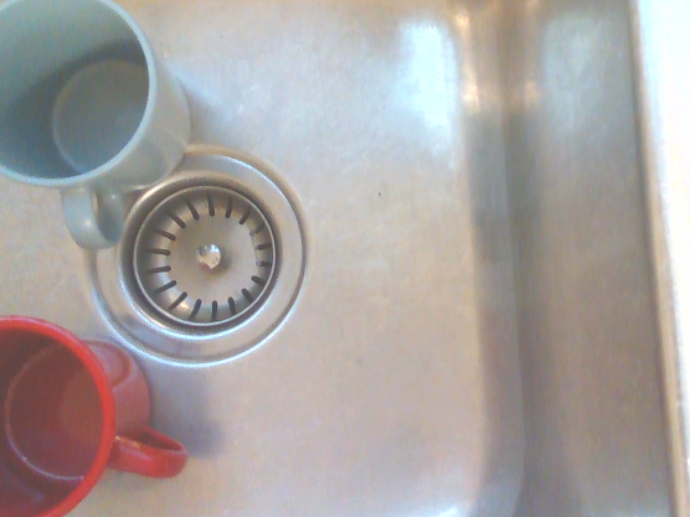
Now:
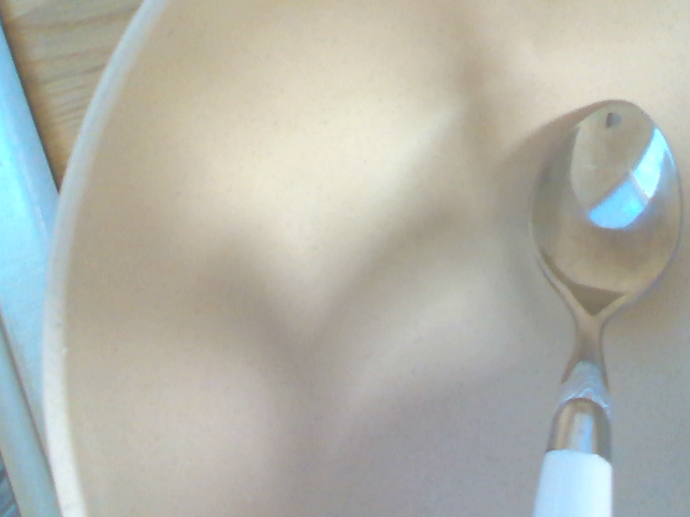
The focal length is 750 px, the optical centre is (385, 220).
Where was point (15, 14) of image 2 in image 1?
out of view
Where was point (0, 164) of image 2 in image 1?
out of view
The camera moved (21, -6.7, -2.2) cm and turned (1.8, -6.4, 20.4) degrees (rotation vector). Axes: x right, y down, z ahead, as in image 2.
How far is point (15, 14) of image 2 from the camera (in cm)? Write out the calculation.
Match in image 1: out of view, so can't triangulate
Depth by eye ≈ 22.5 cm
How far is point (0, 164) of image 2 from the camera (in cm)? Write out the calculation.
Match in image 1: out of view, so can't triangulate
Depth by eye ≈ 21.8 cm
